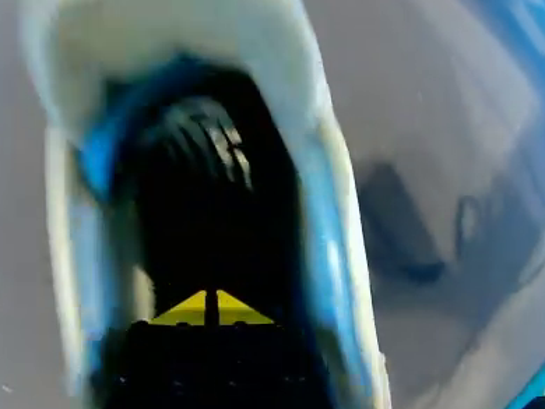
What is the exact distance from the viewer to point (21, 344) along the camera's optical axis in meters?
0.122

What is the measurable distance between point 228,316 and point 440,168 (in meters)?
0.159

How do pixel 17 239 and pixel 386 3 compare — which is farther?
pixel 386 3

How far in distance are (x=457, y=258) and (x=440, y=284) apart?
2.1 centimetres

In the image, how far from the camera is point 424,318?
169mm

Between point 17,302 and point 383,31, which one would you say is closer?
point 17,302

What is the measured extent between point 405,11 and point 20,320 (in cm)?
33.9

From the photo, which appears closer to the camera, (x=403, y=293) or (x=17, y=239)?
(x=17, y=239)

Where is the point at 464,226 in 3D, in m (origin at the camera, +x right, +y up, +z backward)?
(0.136, -0.018, -0.175)

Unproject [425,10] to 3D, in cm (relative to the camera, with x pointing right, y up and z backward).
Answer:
(13.2, 14.6, -17.6)

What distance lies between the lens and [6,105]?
120 mm

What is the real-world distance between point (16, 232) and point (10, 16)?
161 mm

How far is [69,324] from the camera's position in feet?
0.424

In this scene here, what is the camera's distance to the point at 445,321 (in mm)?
173

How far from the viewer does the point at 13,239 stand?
0.402 ft

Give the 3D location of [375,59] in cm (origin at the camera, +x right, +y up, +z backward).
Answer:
(6.9, 8.8, -16.3)

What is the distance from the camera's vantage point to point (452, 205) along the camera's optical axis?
0.173m

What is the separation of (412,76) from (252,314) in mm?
174

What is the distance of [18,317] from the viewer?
12.2cm

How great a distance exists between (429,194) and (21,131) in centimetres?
25.2

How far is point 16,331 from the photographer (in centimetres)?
12.1
